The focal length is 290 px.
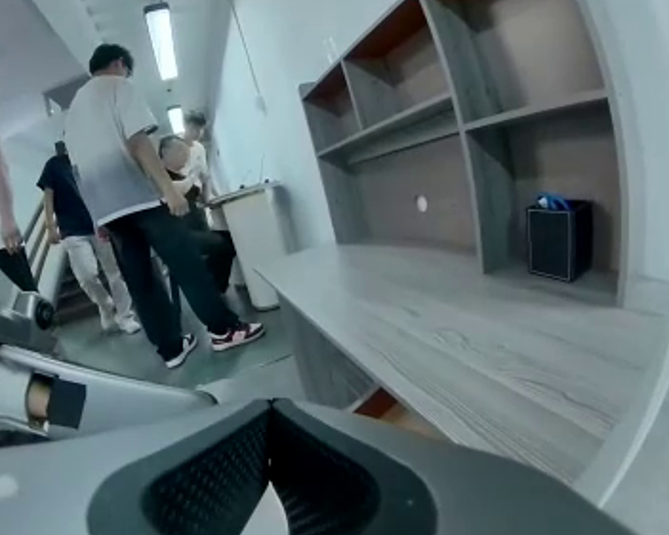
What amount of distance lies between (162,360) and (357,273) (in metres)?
1.244

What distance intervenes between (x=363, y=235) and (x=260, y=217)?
821mm

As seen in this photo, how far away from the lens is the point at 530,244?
1.548 feet

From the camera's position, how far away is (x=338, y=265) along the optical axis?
805mm

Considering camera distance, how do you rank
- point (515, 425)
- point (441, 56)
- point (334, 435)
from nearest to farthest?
point (334, 435) < point (515, 425) < point (441, 56)

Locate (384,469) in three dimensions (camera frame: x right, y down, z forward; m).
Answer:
(0.014, 0.051, 0.066)

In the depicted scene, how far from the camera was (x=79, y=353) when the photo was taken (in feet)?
5.012

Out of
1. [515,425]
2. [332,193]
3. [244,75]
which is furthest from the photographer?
[244,75]

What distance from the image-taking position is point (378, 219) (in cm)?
102.8

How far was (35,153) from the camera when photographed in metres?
2.603

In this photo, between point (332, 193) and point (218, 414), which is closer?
point (218, 414)

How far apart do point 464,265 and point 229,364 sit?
1.074 meters

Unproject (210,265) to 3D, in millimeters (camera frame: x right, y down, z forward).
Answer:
(-810, -12, 1766)

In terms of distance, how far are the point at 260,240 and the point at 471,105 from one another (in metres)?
1.439

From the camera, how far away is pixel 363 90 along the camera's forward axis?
2.308ft

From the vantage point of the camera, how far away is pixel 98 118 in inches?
32.39

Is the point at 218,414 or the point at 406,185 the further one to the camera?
the point at 406,185

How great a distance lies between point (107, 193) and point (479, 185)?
1.256 meters

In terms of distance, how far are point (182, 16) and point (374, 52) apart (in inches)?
105.12

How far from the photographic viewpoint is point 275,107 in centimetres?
157.2

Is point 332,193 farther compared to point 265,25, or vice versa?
point 265,25

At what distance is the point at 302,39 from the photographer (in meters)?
1.044

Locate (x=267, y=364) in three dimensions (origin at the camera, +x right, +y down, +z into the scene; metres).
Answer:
(-0.276, 0.421, 1.174)
